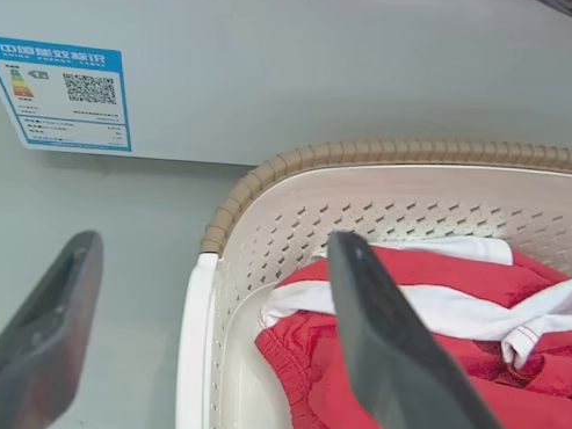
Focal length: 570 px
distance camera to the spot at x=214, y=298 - 9 inches.
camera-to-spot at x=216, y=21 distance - 10 inches.
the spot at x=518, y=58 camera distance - 11 inches.
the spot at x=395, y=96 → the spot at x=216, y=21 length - 4 inches.
